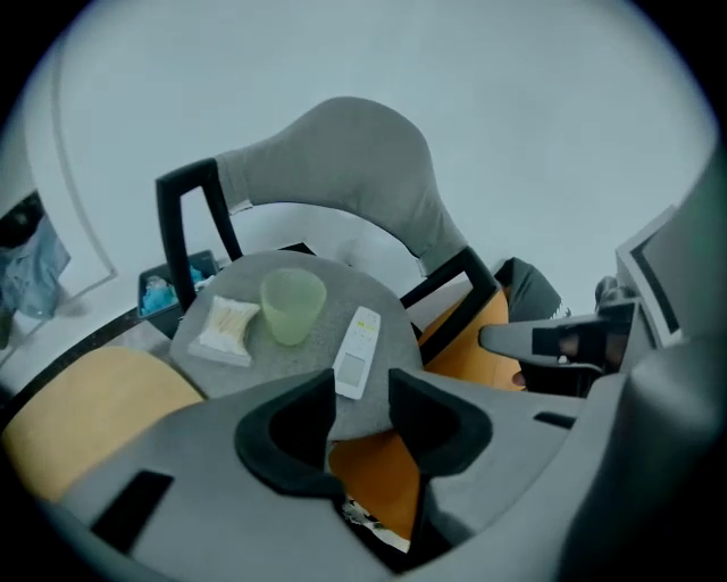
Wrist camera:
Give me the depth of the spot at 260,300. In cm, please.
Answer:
Roughly 27.0 centimeters
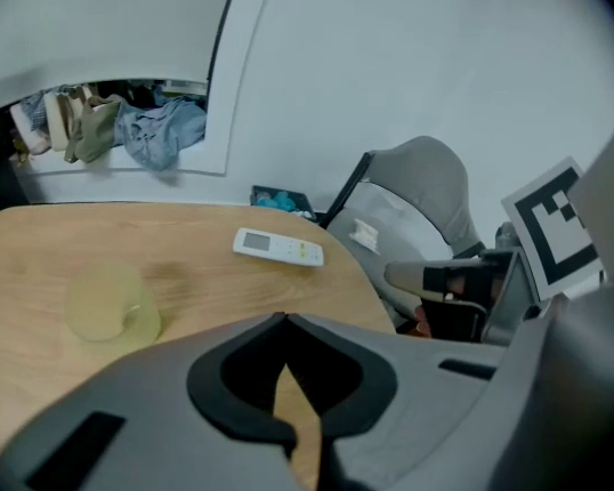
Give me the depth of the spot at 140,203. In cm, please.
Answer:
Roughly 22.8 centimeters
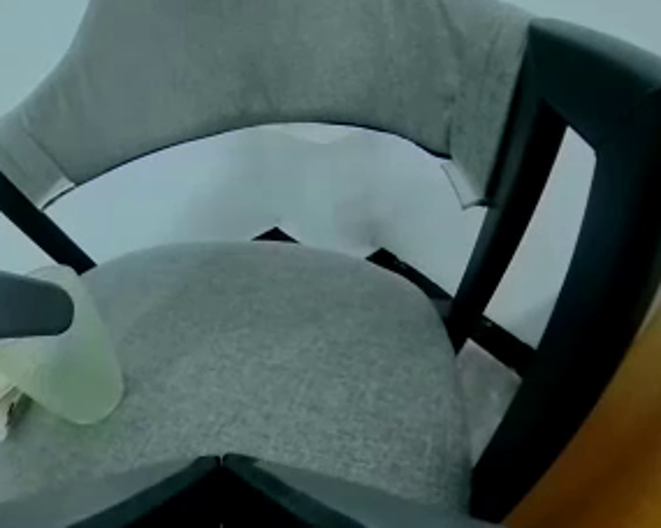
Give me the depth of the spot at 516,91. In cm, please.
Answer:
Roughly 17.4 centimeters
